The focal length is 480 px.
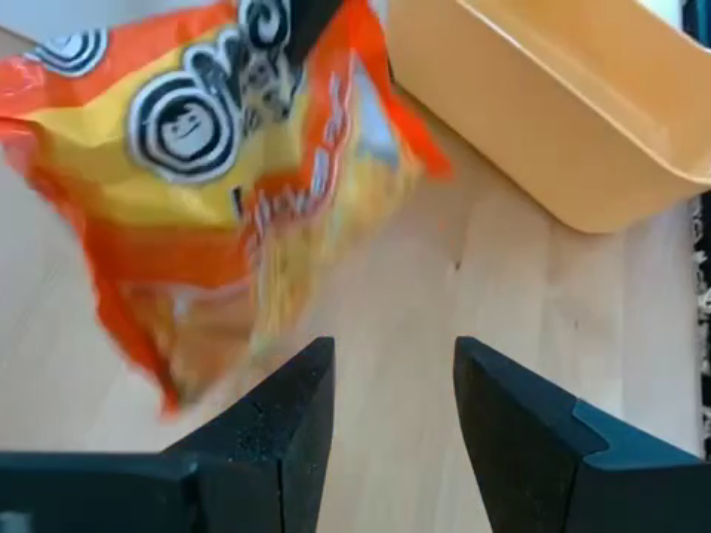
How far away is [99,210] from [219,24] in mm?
44

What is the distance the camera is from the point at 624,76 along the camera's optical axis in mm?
319

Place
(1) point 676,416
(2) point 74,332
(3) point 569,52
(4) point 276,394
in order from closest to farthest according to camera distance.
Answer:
(4) point 276,394, (2) point 74,332, (1) point 676,416, (3) point 569,52

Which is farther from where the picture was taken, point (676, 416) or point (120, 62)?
point (676, 416)

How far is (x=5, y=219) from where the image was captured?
21.8cm

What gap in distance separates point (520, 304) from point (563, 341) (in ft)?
0.094

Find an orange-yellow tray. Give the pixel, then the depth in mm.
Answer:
[596, 120], 207 mm

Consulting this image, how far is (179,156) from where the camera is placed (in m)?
0.093

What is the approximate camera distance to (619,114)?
322 mm

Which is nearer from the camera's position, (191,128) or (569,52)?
(191,128)

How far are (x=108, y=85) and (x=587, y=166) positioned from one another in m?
0.212

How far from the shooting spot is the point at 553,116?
0.222 m

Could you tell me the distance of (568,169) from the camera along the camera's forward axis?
0.239 metres

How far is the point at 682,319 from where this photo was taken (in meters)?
0.270

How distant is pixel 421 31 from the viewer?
24.3 cm

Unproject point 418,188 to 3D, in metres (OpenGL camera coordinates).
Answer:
(0.035, 0.043, -0.269)

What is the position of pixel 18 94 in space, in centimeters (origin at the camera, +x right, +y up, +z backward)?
(-5.9, 3.0, -8.2)

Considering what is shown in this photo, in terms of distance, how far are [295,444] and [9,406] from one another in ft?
0.608
